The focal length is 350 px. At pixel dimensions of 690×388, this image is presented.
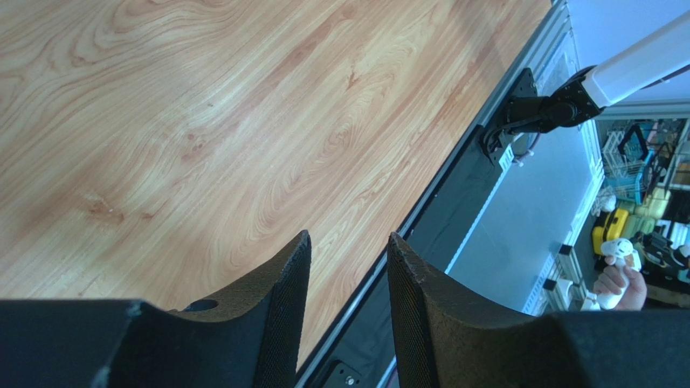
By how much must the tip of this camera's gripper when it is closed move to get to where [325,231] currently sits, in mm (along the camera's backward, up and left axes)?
(-272, -22, 28)

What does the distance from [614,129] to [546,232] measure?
3.219m

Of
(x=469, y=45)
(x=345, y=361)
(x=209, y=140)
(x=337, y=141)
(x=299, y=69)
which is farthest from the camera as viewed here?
(x=469, y=45)

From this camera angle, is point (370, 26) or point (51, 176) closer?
point (51, 176)

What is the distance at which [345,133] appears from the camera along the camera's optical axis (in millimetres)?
418

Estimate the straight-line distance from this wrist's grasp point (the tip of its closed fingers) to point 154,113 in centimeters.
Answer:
23.3

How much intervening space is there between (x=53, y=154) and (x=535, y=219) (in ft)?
2.698

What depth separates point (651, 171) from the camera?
3.403 meters

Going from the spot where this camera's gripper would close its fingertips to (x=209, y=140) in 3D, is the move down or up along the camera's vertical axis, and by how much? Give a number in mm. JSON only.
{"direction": "up", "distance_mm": 71}

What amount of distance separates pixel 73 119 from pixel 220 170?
11.6 cm

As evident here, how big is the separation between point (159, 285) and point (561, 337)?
346 millimetres

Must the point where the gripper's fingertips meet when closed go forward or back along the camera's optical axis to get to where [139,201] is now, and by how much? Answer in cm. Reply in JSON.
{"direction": "forward", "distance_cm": 14.4}

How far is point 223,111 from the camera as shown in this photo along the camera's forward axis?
32.6 centimetres

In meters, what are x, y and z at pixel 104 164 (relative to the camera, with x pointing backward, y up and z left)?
(-0.274, 0.026, 0.194)

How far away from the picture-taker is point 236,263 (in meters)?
0.356

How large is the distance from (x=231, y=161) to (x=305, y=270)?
24.1 cm

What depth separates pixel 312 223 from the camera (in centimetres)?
40.8

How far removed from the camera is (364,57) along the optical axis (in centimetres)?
41.9

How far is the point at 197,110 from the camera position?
0.311 metres

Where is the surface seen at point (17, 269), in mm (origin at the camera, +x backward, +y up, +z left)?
(-251, -52, 241)

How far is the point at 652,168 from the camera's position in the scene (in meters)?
3.400

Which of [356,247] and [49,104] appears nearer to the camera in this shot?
[49,104]

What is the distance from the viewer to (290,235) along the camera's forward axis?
0.392m

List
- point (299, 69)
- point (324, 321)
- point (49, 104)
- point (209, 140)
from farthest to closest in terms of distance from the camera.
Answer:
point (324, 321) → point (299, 69) → point (209, 140) → point (49, 104)

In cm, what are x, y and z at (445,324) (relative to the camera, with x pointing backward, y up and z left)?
(-6.3, -2.3, -1.7)

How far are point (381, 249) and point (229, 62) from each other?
0.991 feet

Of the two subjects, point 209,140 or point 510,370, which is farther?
point 209,140
